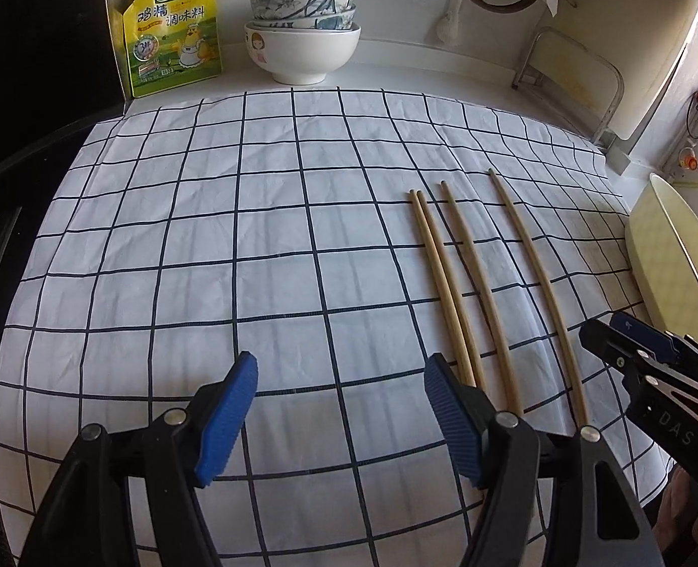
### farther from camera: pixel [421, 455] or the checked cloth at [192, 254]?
checked cloth at [192, 254]

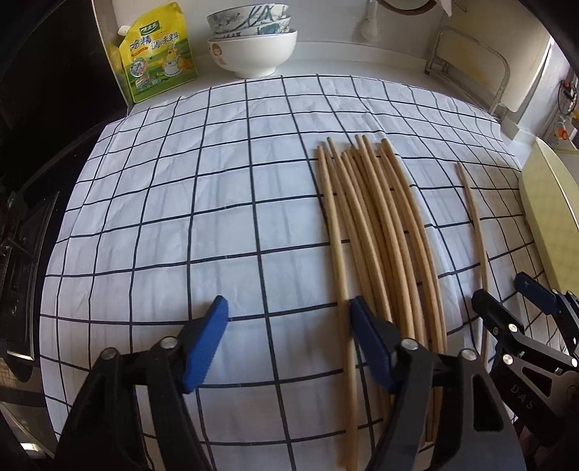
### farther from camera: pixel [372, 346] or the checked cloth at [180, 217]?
checked cloth at [180, 217]

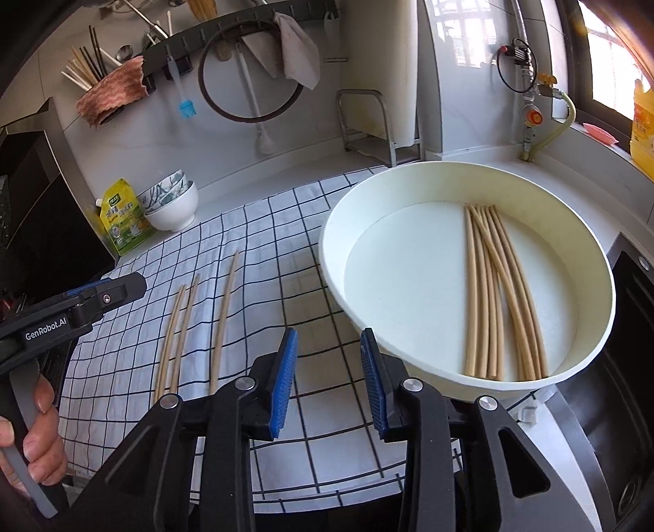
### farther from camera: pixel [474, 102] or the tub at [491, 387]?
pixel [474, 102]

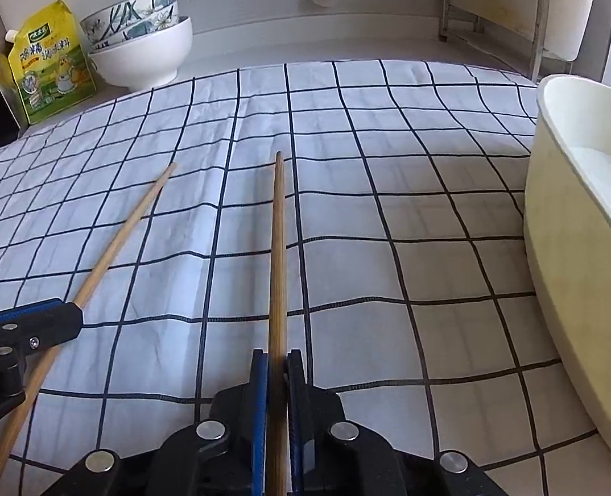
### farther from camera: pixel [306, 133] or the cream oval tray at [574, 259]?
pixel [306, 133]

